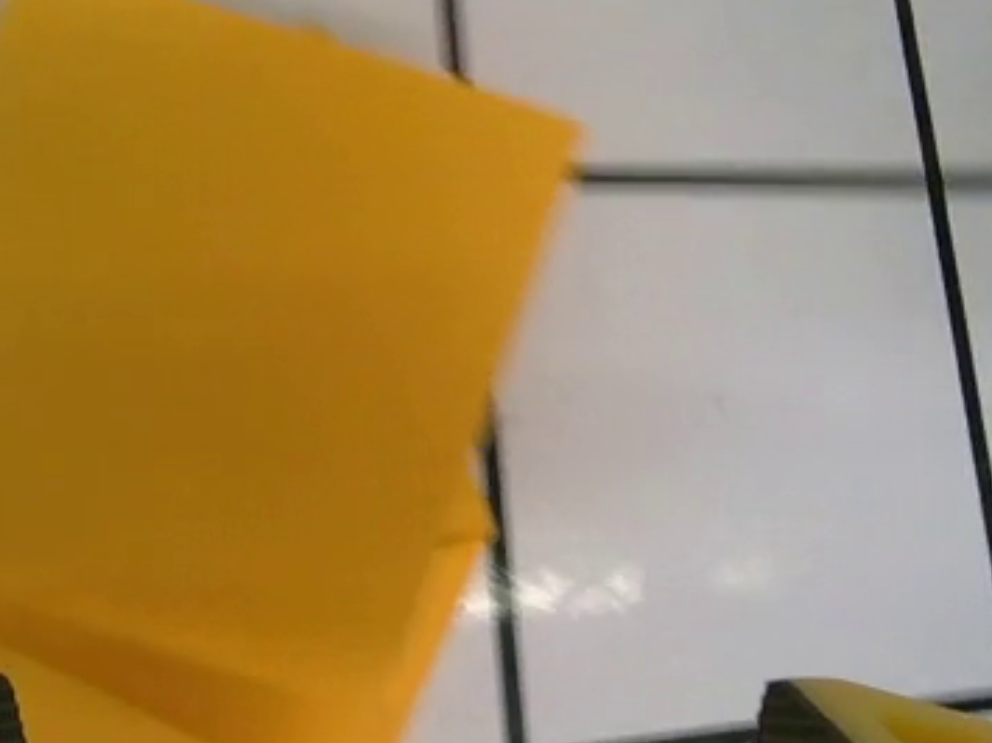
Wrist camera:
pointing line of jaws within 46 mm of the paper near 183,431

yes

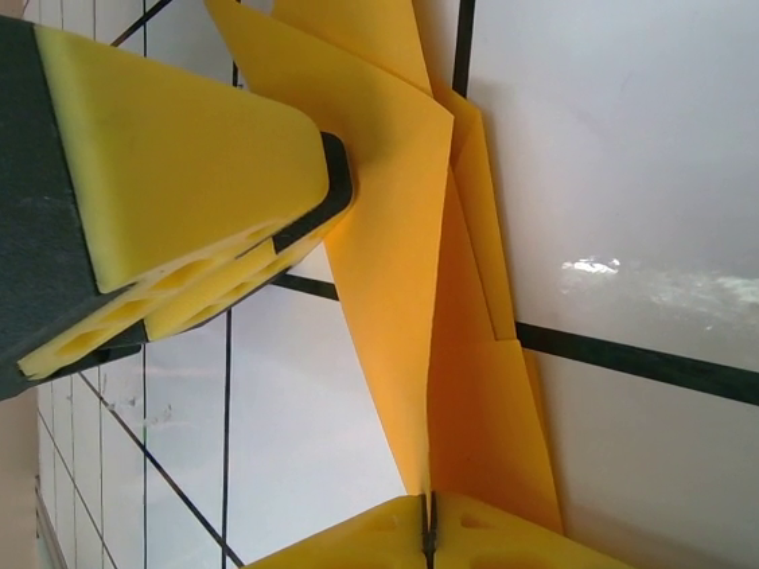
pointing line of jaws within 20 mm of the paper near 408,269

no

